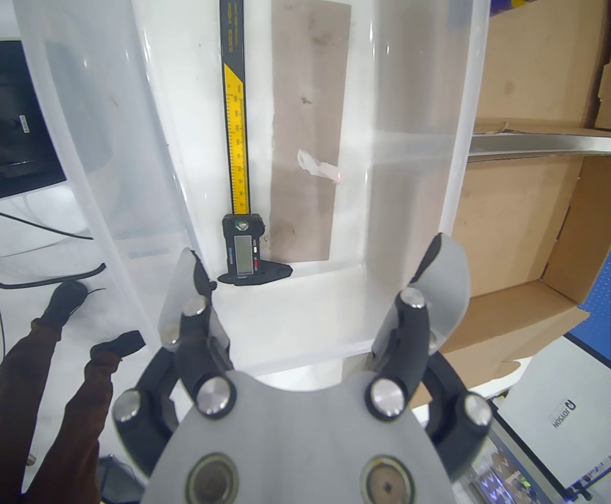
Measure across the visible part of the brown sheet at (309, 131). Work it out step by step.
Physical size ≈ 5.8 cm
Edge pixels: (272, 130), (340, 132)
Size in pixels = √((340 − 272)² + (132 − 130)²) = 68 px
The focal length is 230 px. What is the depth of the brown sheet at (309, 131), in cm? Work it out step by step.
Depth = focal length × physical size / size in pixels = 230 × 5.8 / 68 = 19.6 cm
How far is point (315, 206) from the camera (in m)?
0.219
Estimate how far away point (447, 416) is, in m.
0.068
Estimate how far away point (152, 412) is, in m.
0.065
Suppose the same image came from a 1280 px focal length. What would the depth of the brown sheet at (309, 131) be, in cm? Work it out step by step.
Depth = focal length × physical size / size in pixels = 1280 × 5.8 / 68 = 109.2 cm
